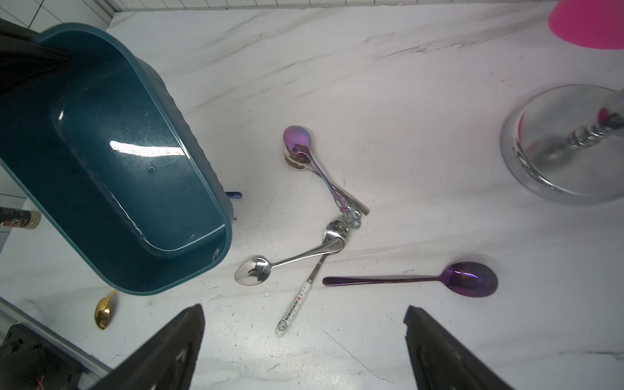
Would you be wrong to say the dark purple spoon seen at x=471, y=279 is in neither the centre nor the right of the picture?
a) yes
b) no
a) yes
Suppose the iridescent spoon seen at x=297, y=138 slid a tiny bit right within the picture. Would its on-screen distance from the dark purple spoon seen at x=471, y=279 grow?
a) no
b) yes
a) no
